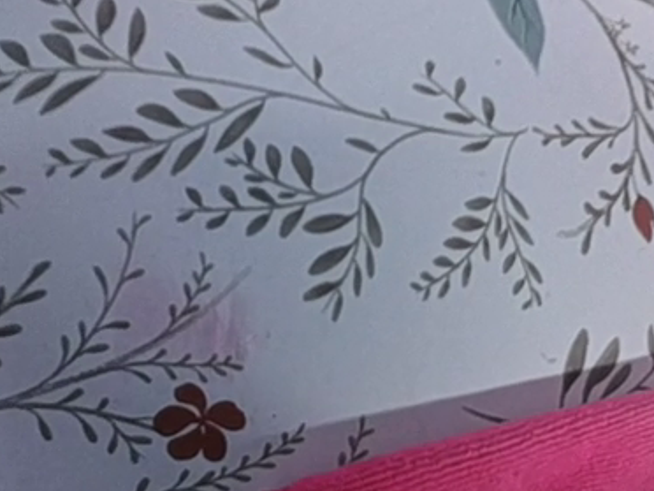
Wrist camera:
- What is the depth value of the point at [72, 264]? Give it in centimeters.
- The point at [72, 264] sits about 9.8 cm away.
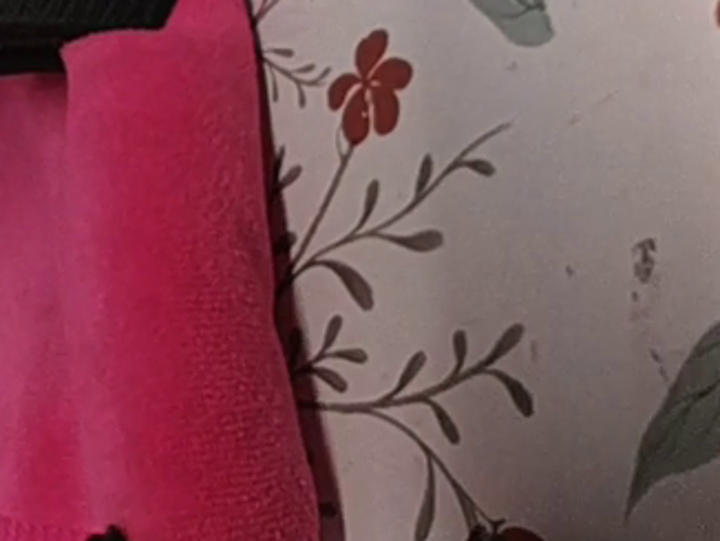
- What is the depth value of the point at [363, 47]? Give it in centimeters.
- The point at [363, 47] sits about 12.6 cm away.
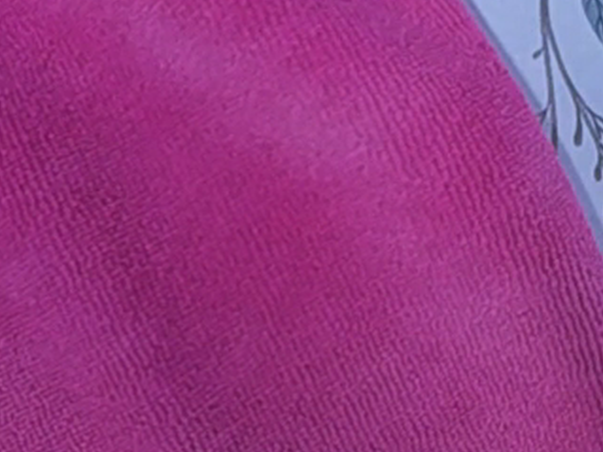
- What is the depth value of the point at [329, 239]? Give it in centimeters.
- The point at [329, 239] sits about 9.5 cm away.
